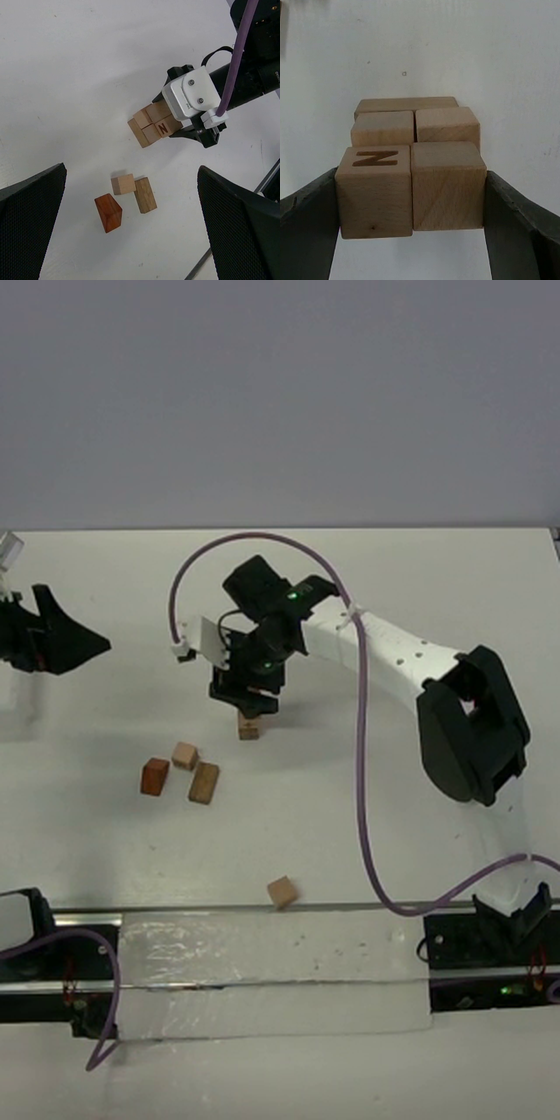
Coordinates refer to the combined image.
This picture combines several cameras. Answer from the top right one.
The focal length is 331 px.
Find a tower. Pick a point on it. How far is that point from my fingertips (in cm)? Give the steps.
Where the fingertips would meet: pixel (412, 176), depth ≈ 14.9 cm
Tower: pixel (443, 124), depth ≈ 15.7 cm
Forward = object depth − fingertip depth = 15.7 − 14.9 = 0.8 cm
Right of the fingertips ≈ 1.4 cm
Down from the fingertips ≈ -2.3 cm
Distance = √(forward² + right² + down²) = √(0.8² + 1.4² + (-2.3)²) = 2.8 cm
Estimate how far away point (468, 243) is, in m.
0.253
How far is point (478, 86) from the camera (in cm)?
21.0
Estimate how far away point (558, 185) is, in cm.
23.8
